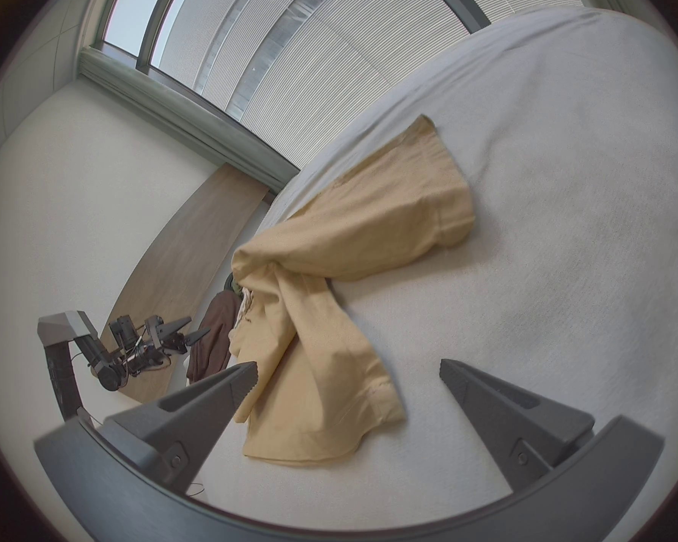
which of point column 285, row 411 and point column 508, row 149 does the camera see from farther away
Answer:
point column 285, row 411
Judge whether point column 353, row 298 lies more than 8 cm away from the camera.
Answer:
yes
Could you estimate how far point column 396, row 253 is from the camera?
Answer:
Estimated at 12.7 cm.
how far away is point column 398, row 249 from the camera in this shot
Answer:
Depth: 12.5 cm.
